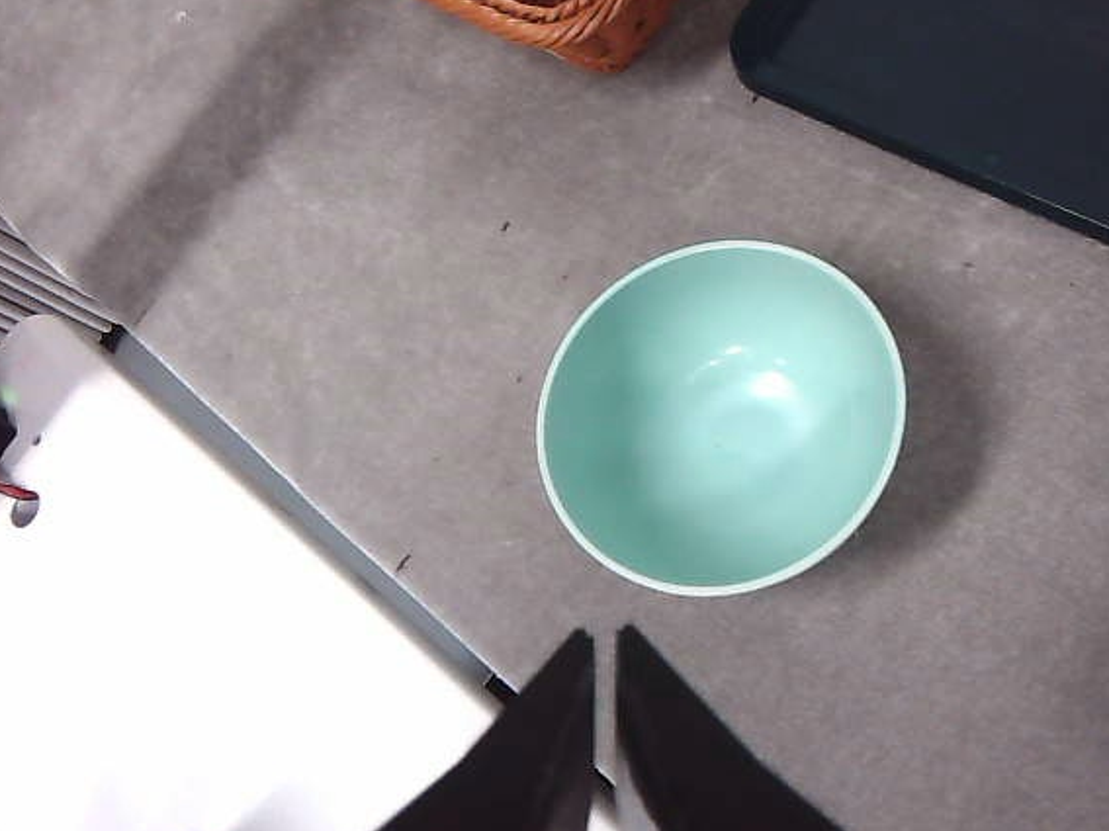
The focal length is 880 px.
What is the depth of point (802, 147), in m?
0.361
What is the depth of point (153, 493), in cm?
42.4
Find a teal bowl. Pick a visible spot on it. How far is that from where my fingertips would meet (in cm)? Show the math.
Where the fingertips would meet: pixel (607, 657), depth ≈ 12.3 cm
Teal bowl: pixel (722, 419), depth ≈ 33.7 cm
Ahead = object depth - fingertip depth = 33.7 - 12.3 = 21.4 cm
Right of the fingertips ≈ 4.6 cm
Down from the fingertips ≈ -4.0 cm
Distance = sqrt(ahead^2 + right^2 + down^2) = sqrt(21.4^2 + 4.6^2 + (-4.0)^2) = 22.3 cm
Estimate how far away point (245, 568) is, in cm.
39.2
